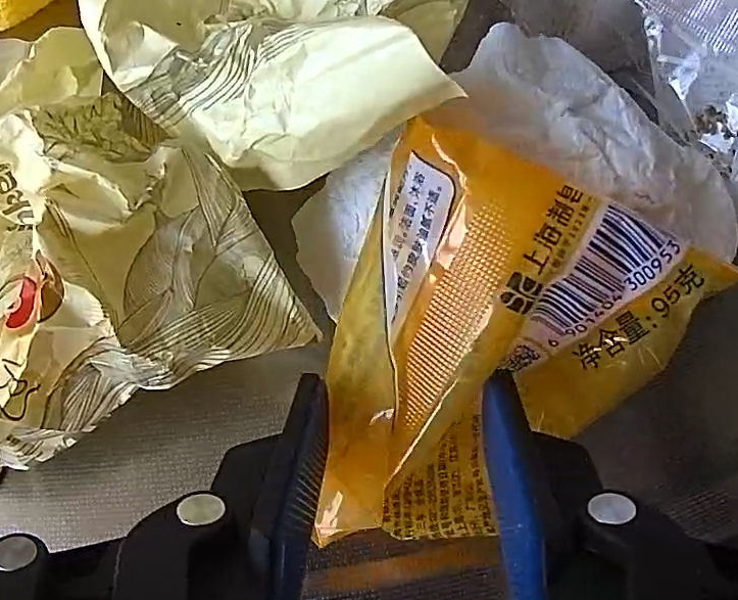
Q: What is the depth separation between the surface at (359, 433) and the surface at (446, 549), the farther of the two? In millimeters, please. Roughly is fine.
A: ~22 mm
Q: What is the depth separation between the surface at (640, 568) and the surface at (491, 445), the farther of the two? In millimeters, please. Roughly is fine.
A: ~38 mm
Q: What is the depth separation between the surface at (156, 88) and the surface at (9, 7), the farther of the two? In millimeters, please. Roughly is fine.
A: ~64 mm
Q: what is distance of the surface at (388, 384) to the camera
In millimeters, please. Roughly is fine.
A: ~122 mm
